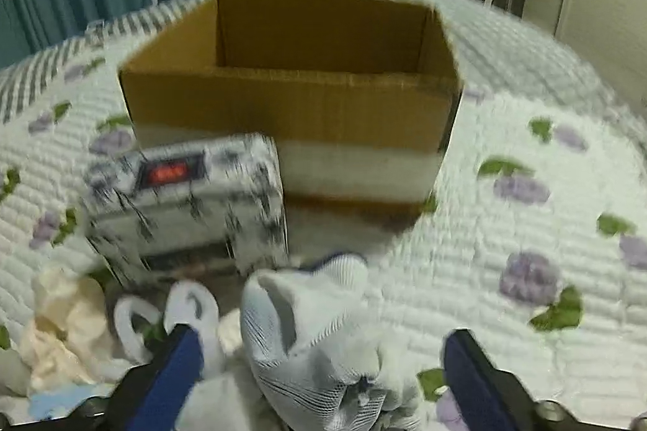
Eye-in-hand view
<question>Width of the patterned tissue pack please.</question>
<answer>2.8 inches</answer>
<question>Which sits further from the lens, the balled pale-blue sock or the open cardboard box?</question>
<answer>the open cardboard box</answer>
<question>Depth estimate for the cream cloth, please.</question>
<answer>7.3 inches</answer>
